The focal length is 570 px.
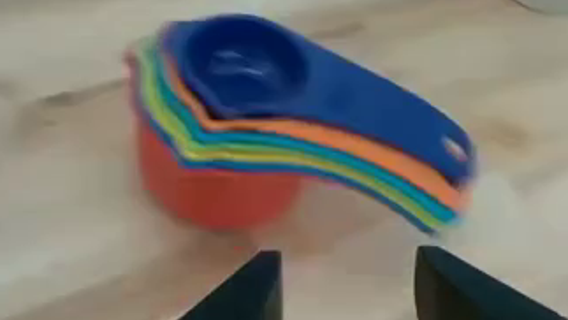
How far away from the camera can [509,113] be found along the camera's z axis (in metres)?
0.363

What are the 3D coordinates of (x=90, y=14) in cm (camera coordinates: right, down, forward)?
(-11.3, -8.4, 33.6)

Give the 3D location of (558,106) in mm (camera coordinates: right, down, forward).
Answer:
(185, -36, 380)

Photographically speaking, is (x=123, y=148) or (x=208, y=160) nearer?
(x=208, y=160)

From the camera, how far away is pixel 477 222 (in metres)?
0.303

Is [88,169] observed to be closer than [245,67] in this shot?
No

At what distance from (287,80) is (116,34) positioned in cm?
14.0

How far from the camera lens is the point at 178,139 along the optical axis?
0.725ft

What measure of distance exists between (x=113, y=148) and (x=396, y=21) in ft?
0.718

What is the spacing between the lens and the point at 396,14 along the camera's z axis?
0.403 meters

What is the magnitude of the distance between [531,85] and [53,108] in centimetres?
30.3

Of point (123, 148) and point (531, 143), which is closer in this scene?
point (123, 148)

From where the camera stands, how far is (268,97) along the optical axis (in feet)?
0.741

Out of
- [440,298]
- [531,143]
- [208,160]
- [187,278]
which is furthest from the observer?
[531,143]

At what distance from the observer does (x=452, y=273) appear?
9.1 centimetres

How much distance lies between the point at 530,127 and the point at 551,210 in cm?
6.4

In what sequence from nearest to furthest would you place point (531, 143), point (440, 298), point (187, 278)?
point (440, 298), point (187, 278), point (531, 143)

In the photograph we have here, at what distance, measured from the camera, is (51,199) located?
10.11 inches

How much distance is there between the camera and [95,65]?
312mm

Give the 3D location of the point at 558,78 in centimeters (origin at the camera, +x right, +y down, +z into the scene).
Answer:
(19.4, -5.8, 39.9)

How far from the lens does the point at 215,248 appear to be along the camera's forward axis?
0.259 m

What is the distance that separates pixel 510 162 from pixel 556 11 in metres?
0.174

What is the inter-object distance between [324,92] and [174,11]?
6.39 inches
